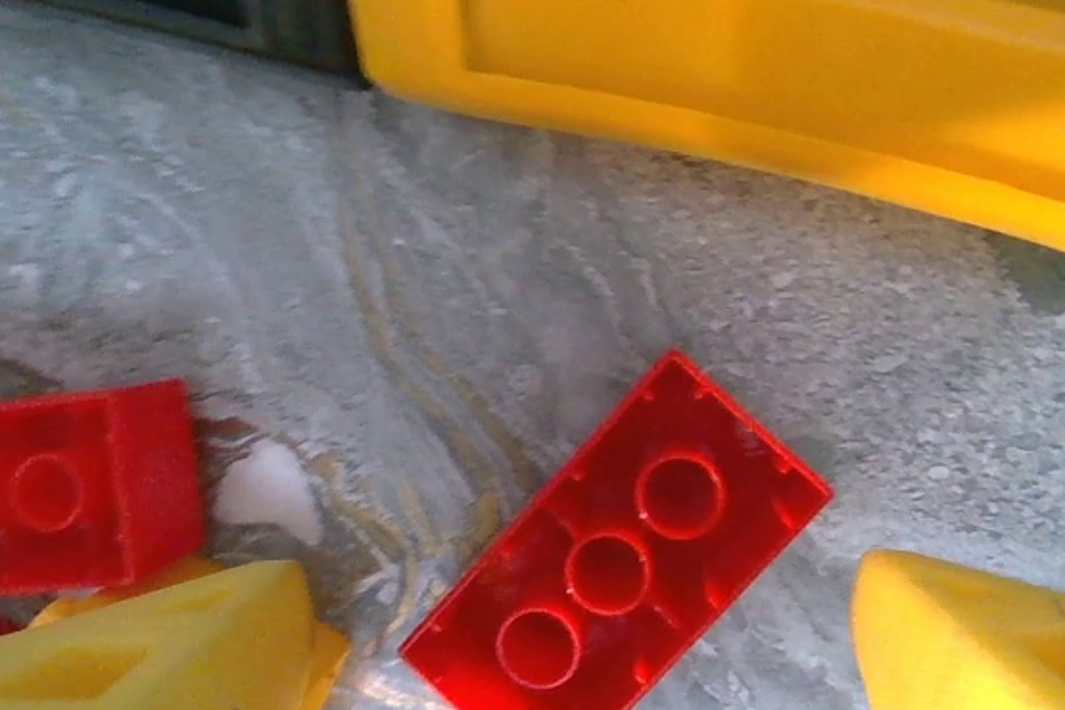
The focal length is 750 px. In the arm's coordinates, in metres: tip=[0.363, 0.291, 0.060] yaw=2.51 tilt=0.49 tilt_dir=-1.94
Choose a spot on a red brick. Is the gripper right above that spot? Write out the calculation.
Red brick: at (620, 568)
Going straight down, the gripper lands at: (599, 549)
Error right in the picture ~ 0.002 m
Error up in the picture ~ -0.003 m
Picture right, in the arm's axes = (cos(yaw), sin(yaw)) = (cos(2.51), sin(2.51)) = (-0.807, 0.590)
Picture up, in the arm's axes = (-sin(yaw), cos(yaw)) = (-0.590, -0.807)
Move = error right * picture right + error up * picture up = 0.002 * (-0.807, 0.590) + (-0.003) * (-0.590, -0.807) = (0.000, 0.004) m
Goal = tip + move = (0.363, 0.291) + (0.000, 0.004) = (0.363, 0.295) m
Distance to move = sqrt(0.000**2 + 0.004**2) = 0.004 m
Lined up (within 0.02 m)? 0.004 < 0.02, so yes
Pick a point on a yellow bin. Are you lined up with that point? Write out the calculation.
Yellow bin: at (764, 41)
Going straight down, the gripper lands at: (599, 549)
Error right in the picture ~ 0.023 m
Error up in the picture ~ 0.067 m
Picture right, in the arm's axes = (cos(yaw), sin(yaw)) = (cos(2.51), sin(2.51)) = (-0.807, 0.590)
Picture up, in the arm's axes = (-sin(yaw), cos(yaw)) = (-0.590, -0.807)
Move = error right * picture right + error up * picture up = 0.023 * (-0.807, 0.590) + 0.067 * (-0.590, -0.807) = (-0.058, -0.040) m
Goal = tip + move = (0.363, 0.291) + (-0.058, -0.040) = (0.305, 0.251) m
Distance to move = sqrt((-0.058)**2 + (-0.040)**2) = 0.070 m
Lined up (within 0.02 m)? 0.070 >= 0.02, so no
